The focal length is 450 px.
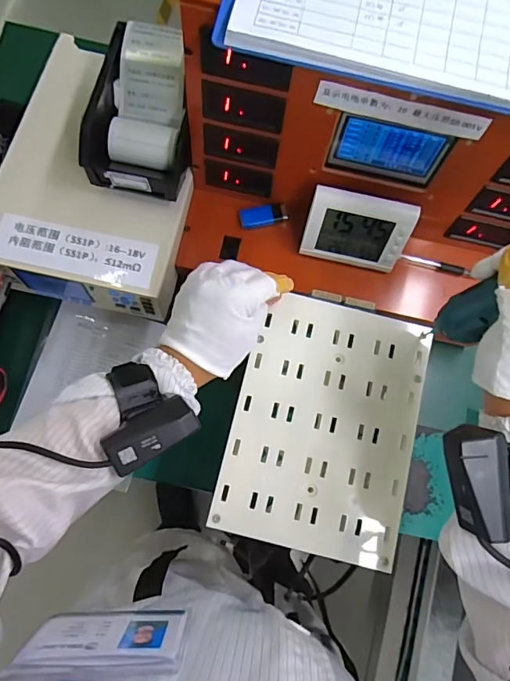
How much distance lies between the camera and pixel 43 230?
0.50 m

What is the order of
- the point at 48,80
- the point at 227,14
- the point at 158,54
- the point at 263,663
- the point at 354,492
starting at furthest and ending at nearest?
the point at 48,80 → the point at 158,54 → the point at 354,492 → the point at 227,14 → the point at 263,663

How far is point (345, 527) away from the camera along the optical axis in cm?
42.0

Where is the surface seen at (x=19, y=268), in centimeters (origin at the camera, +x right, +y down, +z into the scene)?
(-25.5, -7.8, 49.3)

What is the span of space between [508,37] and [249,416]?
0.37 metres

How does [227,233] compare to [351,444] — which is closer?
[351,444]

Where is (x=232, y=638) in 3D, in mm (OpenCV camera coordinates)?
(-14, 194, 296)

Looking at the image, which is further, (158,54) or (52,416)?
(158,54)

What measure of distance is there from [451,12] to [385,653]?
986mm

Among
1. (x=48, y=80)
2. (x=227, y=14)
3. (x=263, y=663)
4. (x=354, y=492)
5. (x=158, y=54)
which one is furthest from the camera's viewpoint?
(x=48, y=80)

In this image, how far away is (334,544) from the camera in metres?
0.42

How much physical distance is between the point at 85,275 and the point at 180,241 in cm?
12.1

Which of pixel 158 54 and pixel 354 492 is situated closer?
pixel 354 492

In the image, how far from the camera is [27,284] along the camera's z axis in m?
0.53

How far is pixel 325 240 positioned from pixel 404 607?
74.1cm

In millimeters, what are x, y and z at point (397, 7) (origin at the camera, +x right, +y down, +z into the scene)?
(107, -251, 342)

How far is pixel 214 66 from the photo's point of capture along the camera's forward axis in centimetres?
39.9

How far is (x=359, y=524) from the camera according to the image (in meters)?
0.42

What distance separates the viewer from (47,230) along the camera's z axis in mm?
500

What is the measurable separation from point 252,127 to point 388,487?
1.231ft

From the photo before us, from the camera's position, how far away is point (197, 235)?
55.6 cm

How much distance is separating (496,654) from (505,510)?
95mm

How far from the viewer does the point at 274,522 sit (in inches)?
16.52
